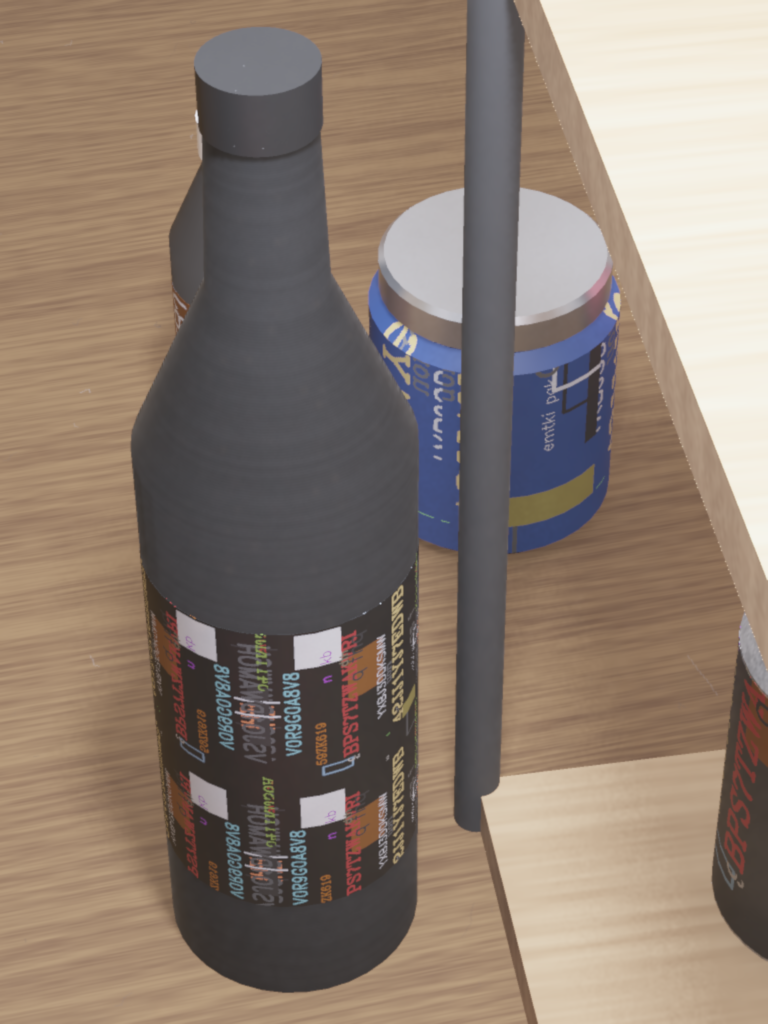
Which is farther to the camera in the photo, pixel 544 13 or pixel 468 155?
pixel 468 155

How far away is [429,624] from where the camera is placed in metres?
0.91

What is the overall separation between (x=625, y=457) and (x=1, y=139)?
1.085 feet

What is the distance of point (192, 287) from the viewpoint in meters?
0.88

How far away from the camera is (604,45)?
1.882 feet

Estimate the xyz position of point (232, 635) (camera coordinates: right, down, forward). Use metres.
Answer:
(-0.040, 0.032, 0.691)

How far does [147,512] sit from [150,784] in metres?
0.19

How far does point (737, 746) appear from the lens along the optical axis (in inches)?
29.05

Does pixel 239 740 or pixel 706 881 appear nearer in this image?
pixel 239 740

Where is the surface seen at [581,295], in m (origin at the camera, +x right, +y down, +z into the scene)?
(0.065, -0.072, 0.870)

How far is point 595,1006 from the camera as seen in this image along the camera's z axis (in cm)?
76.3

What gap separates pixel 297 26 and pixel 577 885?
1.742ft

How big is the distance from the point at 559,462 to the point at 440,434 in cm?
4.4

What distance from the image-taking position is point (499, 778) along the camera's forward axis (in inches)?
32.53

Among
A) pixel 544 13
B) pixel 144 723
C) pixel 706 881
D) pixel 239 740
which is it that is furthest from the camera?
pixel 144 723

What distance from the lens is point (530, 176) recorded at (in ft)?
3.63

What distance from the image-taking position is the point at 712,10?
584 millimetres

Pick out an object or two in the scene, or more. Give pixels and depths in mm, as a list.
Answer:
- bottle (280,562): 671 mm
